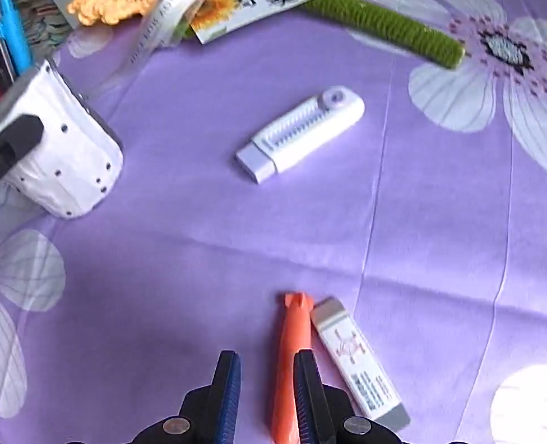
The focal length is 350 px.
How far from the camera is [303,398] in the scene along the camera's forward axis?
8.7 cm

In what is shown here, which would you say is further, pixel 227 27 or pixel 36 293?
pixel 227 27

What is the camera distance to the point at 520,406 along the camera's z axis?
112 millimetres

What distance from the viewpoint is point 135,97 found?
0.791 ft

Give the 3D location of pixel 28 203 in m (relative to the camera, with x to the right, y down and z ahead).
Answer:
(-0.186, -0.021, 0.216)

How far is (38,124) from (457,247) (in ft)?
0.690

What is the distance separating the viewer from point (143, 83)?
0.813 ft

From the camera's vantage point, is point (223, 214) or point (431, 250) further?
point (223, 214)

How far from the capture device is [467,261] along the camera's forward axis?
0.147 m

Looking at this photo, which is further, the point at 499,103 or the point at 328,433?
the point at 499,103

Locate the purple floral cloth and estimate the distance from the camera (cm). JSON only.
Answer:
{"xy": [439, 246], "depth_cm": 15.3}

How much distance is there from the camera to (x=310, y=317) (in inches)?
5.74

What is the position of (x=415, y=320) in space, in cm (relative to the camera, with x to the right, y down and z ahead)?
(6.3, 4.2, 14.0)

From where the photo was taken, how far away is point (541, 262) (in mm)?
139

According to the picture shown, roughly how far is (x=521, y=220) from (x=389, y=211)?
77 millimetres

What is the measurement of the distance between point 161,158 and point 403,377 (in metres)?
0.182

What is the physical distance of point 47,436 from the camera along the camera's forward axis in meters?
0.139
